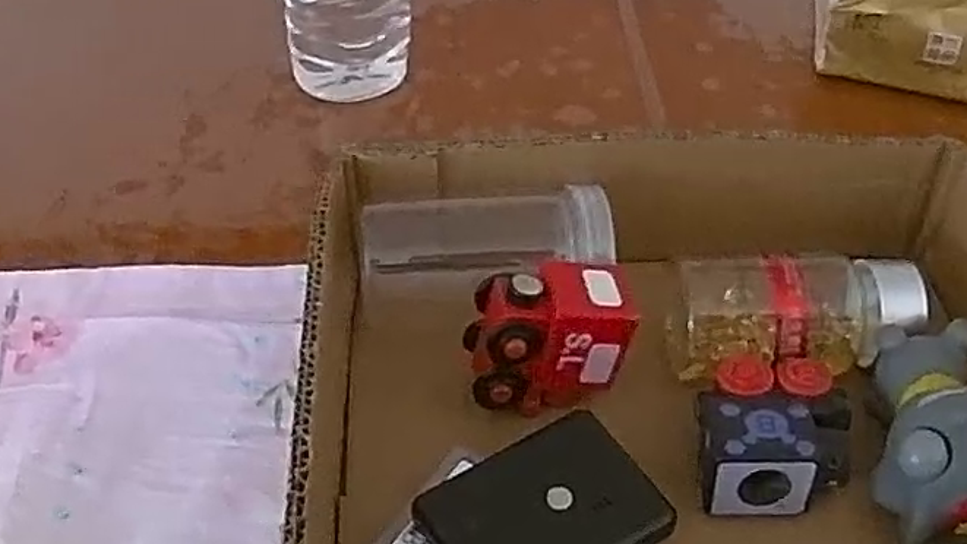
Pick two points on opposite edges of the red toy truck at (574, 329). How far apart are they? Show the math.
Real size ~ 5.6 cm
Edge pixels: (470, 355), (635, 315)
Size in the image = sqrt((635 - 470)**2 + (355 - 315)**2) = 170 px
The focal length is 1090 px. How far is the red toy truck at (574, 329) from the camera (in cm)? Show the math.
Distance = focal length * real size / size in the image = 1090 * 5.6 / 170 = 35.9 cm
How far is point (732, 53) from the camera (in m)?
0.562
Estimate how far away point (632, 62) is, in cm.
55.5
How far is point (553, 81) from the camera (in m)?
0.544
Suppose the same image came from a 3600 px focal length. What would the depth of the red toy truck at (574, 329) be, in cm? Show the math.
Distance = focal length * real size / size in the image = 3600 * 5.6 / 170 = 118.6 cm
